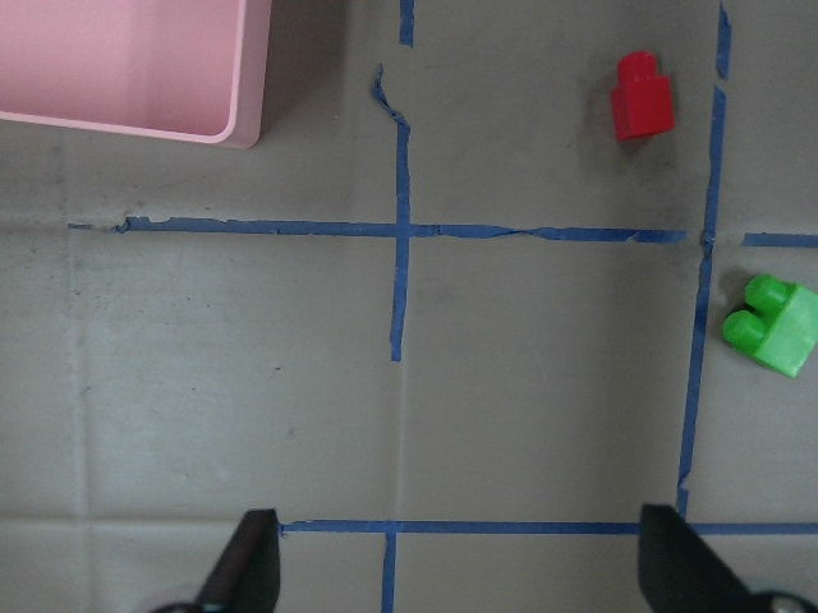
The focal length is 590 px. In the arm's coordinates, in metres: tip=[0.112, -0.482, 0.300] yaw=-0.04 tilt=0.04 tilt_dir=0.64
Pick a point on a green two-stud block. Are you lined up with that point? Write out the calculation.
Green two-stud block: pixel (776, 332)
Where the gripper would land: (418, 353)
Offset right in the image ≈ 0.266 m
Offset up in the image ≈ 0.017 m
Image right, in the arm's axes = (cos(yaw), sin(yaw)) = (cos(-0.04), sin(-0.04)) = (0.999, -0.040)
Image up, in the arm's axes = (-sin(yaw), cos(yaw)) = (0.040, 0.999)
Move = offset right × image right + offset up × image up = 0.266 × (0.999, -0.040) + 0.017 × (0.040, 0.999) = (0.266, 0.006) m
Target = tip + move = (0.112, -0.482) + (0.266, 0.006) = (0.378, -0.476) m
Length of the move = √(0.266² + 0.006²) = 0.266 m
Lined up (within 0.02 m)? 0.266 ≥ 0.02, so no
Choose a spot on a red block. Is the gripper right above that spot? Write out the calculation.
Red block: pixel (643, 98)
Where the gripper would land: (418, 353)
Offset right in the image ≈ 0.159 m
Offset up in the image ≈ 0.184 m
Image right, in the arm's axes = (cos(yaw), sin(yaw)) = (cos(-0.04), sin(-0.04)) = (0.999, -0.040)
Image up, in the arm's axes = (-sin(yaw), cos(yaw)) = (0.040, 0.999)
Move = offset right × image right + offset up × image up = 0.159 × (0.999, -0.040) + 0.184 × (0.040, 0.999) = (0.166, 0.177) m
Target = tip + move = (0.112, -0.482) + (0.166, 0.177) = (0.278, -0.305) m
Length of the move = √(0.166² + 0.177²) = 0.243 m
Lined up (within 0.02 m)? 0.243 ≥ 0.02, so no
